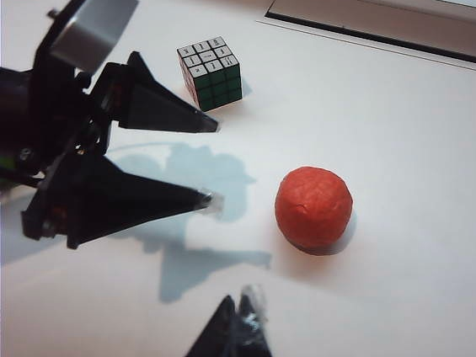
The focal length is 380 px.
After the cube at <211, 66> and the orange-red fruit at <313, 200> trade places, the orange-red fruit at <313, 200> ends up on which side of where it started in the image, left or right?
left
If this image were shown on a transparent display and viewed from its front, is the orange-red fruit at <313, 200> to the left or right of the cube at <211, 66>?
right
